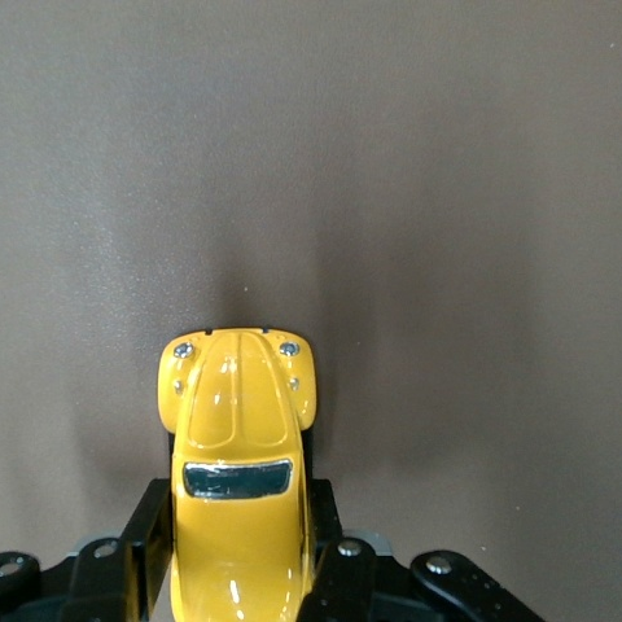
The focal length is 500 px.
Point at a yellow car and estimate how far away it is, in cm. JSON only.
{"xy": [236, 388], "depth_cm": 13.9}
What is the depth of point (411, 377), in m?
0.164
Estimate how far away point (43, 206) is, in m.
0.152
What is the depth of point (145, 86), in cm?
15.0
